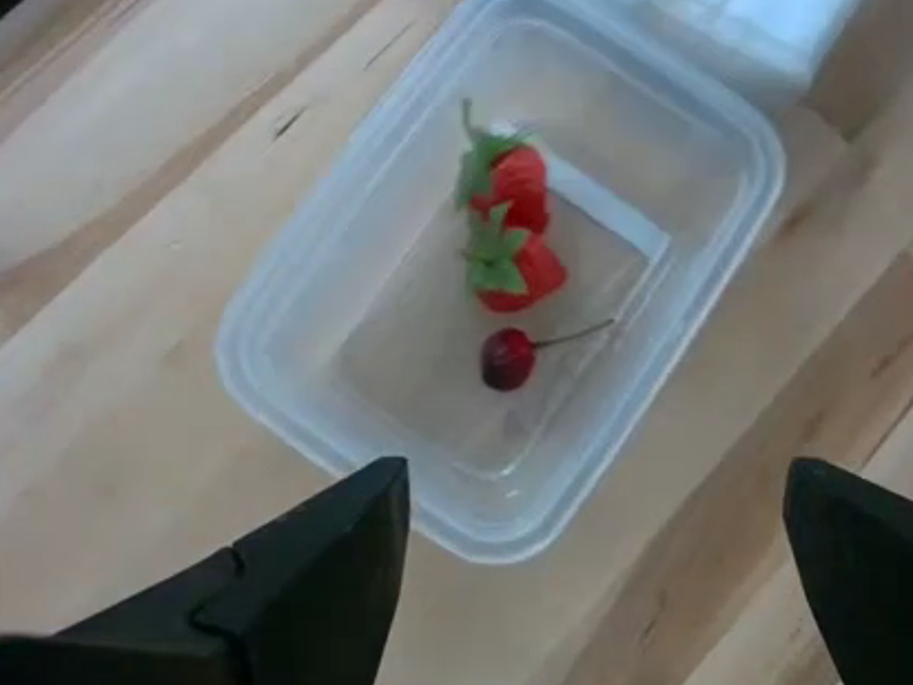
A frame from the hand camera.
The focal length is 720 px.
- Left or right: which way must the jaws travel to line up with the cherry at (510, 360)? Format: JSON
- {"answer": "left"}
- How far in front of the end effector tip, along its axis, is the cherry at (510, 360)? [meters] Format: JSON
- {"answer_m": 0.152}
